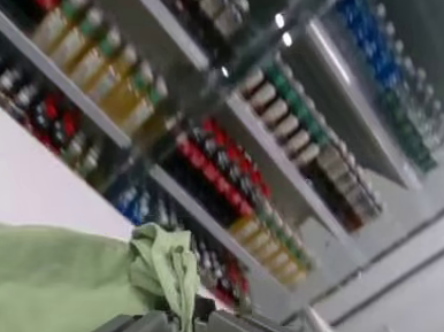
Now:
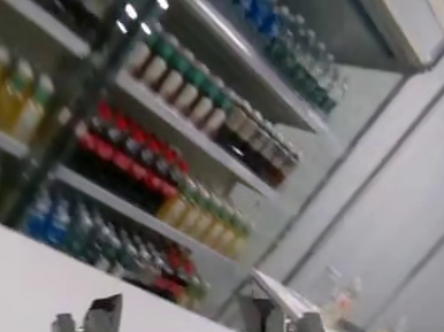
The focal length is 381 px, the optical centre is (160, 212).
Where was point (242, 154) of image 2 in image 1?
[325, 192]
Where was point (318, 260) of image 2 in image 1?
[372, 315]
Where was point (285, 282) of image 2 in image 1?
[335, 324]
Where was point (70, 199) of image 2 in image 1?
[153, 193]
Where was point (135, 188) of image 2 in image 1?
[215, 200]
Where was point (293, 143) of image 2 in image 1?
[380, 193]
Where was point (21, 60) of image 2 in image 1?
[144, 61]
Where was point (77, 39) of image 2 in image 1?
[200, 52]
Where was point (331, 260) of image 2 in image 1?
[387, 319]
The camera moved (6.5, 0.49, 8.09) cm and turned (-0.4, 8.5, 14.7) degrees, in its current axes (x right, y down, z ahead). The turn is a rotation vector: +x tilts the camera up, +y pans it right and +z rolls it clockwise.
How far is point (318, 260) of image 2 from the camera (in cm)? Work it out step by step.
Match in image 1: (372, 315)
Lens distortion: small
Without the rotation = (372, 315) rotated by (0.4, -8.5, -14.7) degrees = (320, 259)
Shift in x = 320 - 318 = 2 px, too small to triangulate
Depth ≈ 280.7 cm
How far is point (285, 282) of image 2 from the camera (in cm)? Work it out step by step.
Match in image 1: (335, 324)
Lens distortion: small
Without the rotation = (335, 324) rotated by (0.4, -8.5, -14.7) degrees = (291, 276)
Shift in x = 291 - 285 = 6 px, too small to triangulate
Depth ≈ 284.3 cm
